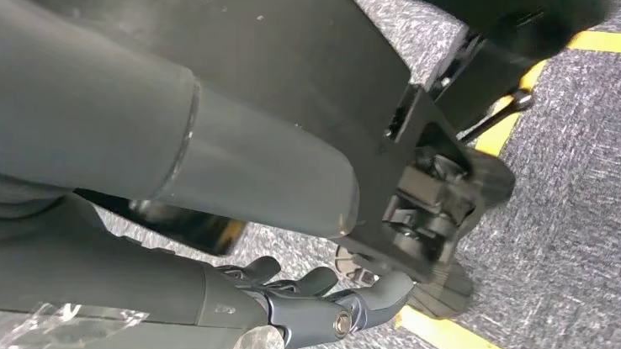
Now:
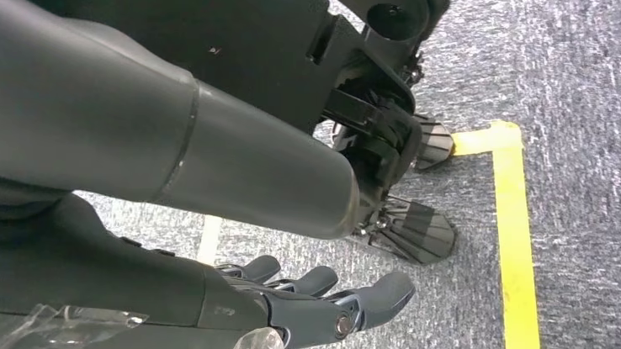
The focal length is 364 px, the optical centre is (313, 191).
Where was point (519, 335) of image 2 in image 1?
out of view
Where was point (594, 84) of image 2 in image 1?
out of view
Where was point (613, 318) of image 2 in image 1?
out of view
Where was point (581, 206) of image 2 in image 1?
out of view
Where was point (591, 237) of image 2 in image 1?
out of view
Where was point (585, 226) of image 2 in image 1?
out of view
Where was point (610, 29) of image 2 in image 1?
out of view
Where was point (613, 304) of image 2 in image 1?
out of view
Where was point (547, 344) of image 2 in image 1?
out of view
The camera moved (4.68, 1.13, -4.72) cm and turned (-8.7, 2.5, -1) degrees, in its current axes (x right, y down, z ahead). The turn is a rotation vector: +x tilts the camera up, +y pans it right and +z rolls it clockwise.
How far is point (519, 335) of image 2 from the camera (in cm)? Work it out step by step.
Same point in image 1: out of view, so can't triangulate
Estimated depth ≈ 41.3 cm
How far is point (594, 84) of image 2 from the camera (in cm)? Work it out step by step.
Same point in image 1: out of view, so can't triangulate
Estimated depth ≈ 46.7 cm
